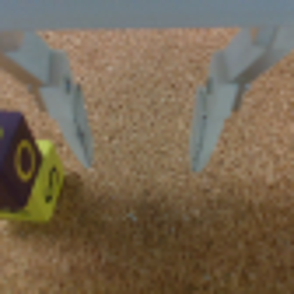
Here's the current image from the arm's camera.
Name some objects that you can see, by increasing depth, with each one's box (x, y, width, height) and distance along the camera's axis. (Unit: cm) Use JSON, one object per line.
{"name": "dark purple cube", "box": [0, 112, 42, 98], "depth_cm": 17.6}
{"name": "yellow cube", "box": [0, 140, 63, 80], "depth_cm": 20.9}

